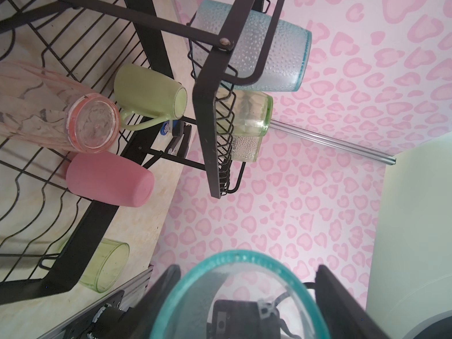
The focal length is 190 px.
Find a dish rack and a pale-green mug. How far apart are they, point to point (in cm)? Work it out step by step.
Dish rack: at (56, 270), depth ≈ 31.2 cm
Pale-green mug: at (150, 96), depth ≈ 33.6 cm
Gap across the image ≈ 30.6 cm
Depth gap = 33.6 − 31.2 = 2.4 cm
Straight-line distance = √(gap across the image² + depth gap²) = √(30.6² + 2.4²) = 30.7 cm
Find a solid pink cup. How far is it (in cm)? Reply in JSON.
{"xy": [104, 177], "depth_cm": 29.6}
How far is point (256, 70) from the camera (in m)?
0.158
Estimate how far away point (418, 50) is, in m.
0.463
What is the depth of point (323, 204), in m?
0.914
